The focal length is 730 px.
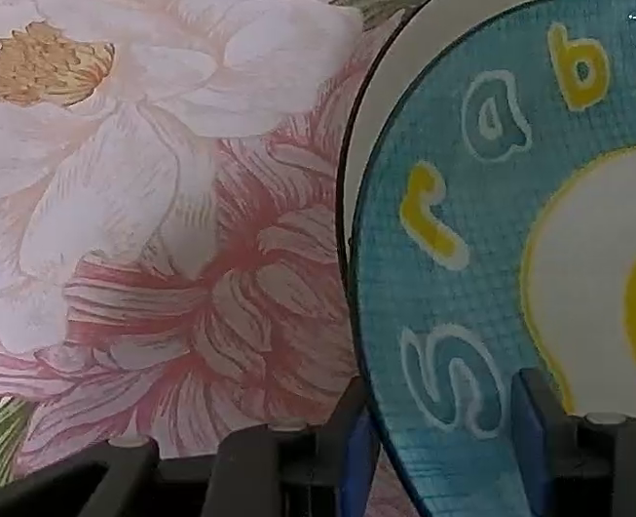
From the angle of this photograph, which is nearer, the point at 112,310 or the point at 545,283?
the point at 545,283

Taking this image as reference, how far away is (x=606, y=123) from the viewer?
19.5 cm

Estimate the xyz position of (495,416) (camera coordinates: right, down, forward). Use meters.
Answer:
(0.039, 0.035, 0.155)

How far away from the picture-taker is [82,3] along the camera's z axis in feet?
0.788

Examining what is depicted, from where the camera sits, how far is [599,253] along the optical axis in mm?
186

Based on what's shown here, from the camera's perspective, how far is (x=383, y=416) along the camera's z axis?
139 mm

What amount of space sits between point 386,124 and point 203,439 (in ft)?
0.327

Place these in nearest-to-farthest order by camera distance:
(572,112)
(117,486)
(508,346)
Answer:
(117,486), (508,346), (572,112)

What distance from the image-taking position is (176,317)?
20.9 centimetres

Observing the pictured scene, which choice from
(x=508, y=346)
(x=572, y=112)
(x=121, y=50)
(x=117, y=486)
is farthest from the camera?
(x=121, y=50)

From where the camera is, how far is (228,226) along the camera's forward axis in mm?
217

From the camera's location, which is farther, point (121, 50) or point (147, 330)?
point (121, 50)

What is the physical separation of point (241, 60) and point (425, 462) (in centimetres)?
15.0

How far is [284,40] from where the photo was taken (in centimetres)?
23.7

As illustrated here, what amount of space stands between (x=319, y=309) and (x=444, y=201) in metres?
0.053

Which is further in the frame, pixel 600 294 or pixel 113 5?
pixel 113 5

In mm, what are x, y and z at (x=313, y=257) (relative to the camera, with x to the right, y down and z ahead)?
(-1, 0, 215)

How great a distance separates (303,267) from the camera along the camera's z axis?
214 mm

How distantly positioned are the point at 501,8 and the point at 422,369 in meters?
0.110

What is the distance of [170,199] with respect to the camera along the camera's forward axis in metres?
0.219

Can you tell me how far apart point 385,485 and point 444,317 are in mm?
58

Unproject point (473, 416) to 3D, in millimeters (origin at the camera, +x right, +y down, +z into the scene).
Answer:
(33, 34, 153)
